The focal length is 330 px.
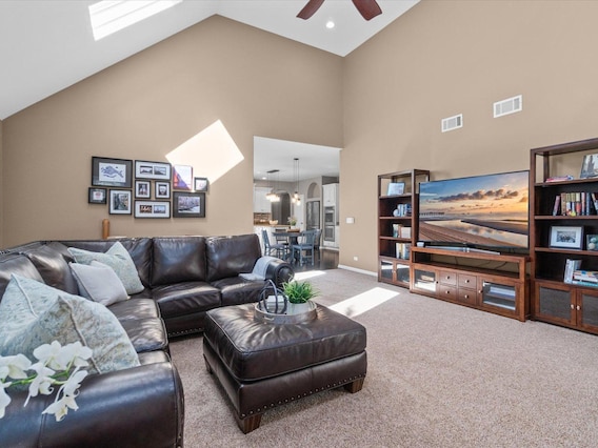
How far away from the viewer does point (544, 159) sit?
358cm

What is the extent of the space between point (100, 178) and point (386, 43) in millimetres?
5335

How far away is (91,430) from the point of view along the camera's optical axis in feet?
3.00

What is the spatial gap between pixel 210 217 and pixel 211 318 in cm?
363

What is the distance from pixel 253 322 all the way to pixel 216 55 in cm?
522

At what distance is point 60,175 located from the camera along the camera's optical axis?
15.7 feet

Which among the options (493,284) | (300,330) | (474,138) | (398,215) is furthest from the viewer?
(398,215)

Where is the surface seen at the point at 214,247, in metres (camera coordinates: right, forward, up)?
(-1.01, 3.93, -0.28)

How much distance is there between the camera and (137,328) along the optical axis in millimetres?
2091

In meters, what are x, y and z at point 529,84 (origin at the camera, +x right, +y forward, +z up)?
(2.78, 3.82, 1.68)

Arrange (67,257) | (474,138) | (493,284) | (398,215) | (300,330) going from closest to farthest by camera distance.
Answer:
(300,330) → (67,257) → (493,284) → (474,138) → (398,215)

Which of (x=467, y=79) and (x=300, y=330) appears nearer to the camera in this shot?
(x=300, y=330)

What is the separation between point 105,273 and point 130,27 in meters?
3.45

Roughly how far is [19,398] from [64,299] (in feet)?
0.95

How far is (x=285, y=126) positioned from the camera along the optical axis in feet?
20.8

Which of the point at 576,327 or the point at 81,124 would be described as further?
the point at 81,124

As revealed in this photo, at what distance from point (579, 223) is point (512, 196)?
689mm

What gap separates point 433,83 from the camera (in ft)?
16.5

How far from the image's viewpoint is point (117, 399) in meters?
0.98

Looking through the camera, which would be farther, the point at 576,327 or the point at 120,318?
the point at 576,327

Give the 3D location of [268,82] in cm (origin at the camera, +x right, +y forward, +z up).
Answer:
(-56, 620, 269)

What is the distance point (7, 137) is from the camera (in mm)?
4489

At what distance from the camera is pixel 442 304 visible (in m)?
4.17
